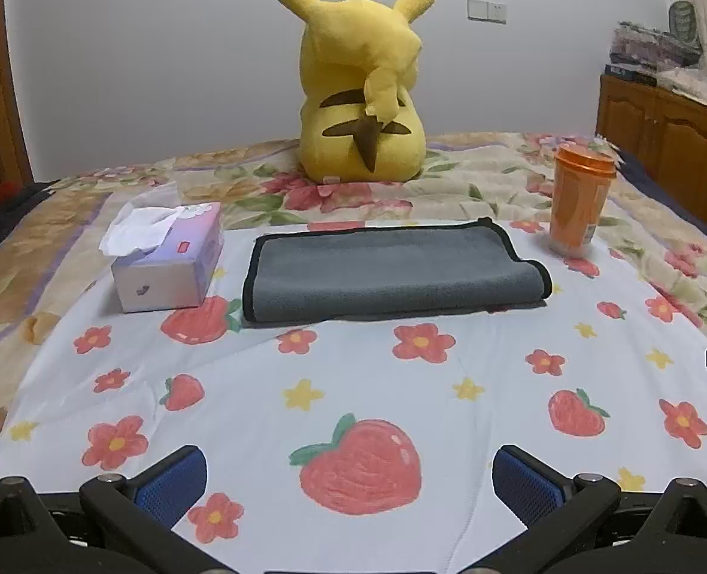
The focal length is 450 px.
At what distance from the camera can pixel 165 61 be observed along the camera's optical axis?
4.977 feet

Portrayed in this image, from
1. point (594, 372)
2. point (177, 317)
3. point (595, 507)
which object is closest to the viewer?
point (595, 507)

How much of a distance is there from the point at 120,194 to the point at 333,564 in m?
0.828

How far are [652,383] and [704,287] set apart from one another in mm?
346

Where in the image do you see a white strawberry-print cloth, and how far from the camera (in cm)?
[361,388], 33.6 cm

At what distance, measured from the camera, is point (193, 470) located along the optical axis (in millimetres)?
123

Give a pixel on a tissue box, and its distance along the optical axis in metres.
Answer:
[166,259], 0.411 metres

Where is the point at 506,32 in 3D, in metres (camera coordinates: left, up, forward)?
(-0.645, 1.119, 1.614)

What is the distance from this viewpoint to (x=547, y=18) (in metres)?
1.574

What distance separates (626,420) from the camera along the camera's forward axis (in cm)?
29.5

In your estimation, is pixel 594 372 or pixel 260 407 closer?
pixel 260 407

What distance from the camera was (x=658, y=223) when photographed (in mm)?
728

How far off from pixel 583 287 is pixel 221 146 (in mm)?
1622

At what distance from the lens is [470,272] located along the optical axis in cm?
45.7

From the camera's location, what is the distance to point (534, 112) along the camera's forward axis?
1822mm

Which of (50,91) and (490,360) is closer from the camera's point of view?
(490,360)

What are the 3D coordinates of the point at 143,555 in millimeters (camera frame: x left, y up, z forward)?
(36, -44, 60)

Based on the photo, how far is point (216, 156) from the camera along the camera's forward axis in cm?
102.2

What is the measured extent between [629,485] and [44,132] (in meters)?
2.200

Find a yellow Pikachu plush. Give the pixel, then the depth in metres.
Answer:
(361, 82), 0.740 metres
